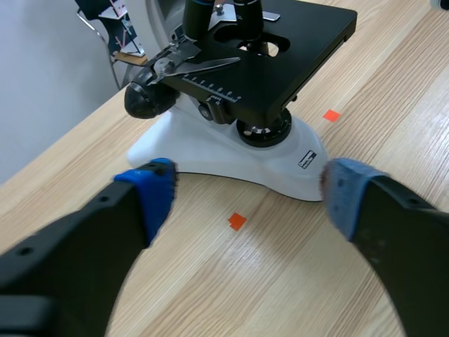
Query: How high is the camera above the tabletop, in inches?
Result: 12.7 inches
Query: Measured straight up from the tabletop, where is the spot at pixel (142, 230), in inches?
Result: 9.0 inches
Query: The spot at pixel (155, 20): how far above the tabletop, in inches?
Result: 7.9 inches
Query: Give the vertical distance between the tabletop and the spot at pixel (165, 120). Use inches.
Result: 2.5 inches
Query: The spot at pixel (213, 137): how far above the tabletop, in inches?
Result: 2.5 inches
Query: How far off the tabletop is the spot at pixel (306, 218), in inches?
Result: 0.0 inches
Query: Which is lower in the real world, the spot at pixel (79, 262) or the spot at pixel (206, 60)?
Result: the spot at pixel (206, 60)
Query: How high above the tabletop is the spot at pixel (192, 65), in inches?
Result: 7.3 inches
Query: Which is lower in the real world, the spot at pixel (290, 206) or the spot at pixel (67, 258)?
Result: the spot at pixel (290, 206)
